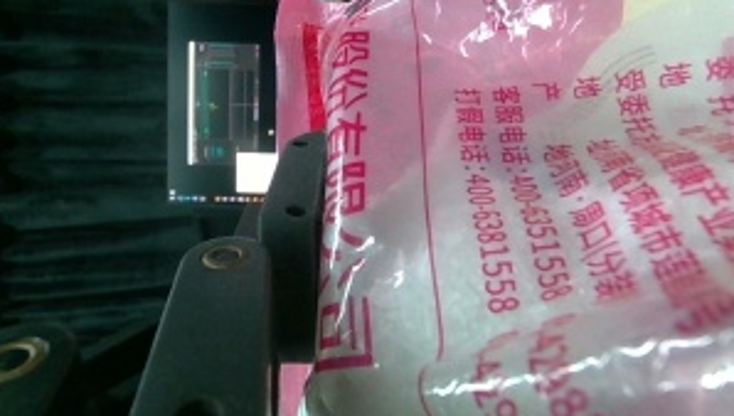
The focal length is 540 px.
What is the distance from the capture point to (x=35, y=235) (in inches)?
88.76

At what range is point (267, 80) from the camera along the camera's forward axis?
1802mm

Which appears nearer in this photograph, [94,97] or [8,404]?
[8,404]

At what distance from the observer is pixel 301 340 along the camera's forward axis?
81mm

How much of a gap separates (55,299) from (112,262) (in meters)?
0.288

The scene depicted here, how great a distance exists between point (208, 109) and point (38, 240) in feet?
3.489

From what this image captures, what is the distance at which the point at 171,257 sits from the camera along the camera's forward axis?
2.303 m

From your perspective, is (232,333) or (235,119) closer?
(232,333)

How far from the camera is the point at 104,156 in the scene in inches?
87.72

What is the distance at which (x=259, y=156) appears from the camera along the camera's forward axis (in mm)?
1838

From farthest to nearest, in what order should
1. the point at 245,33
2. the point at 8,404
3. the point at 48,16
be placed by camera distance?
1. the point at 48,16
2. the point at 245,33
3. the point at 8,404

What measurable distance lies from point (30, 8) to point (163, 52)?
0.557 m

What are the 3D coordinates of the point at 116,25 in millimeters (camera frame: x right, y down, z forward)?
(-1028, -750, 2152)

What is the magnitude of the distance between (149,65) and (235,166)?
0.719 meters

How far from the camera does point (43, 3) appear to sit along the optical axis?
2.121 m

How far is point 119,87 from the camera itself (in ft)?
7.183

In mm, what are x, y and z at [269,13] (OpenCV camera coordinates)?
(-330, -661, 1776)
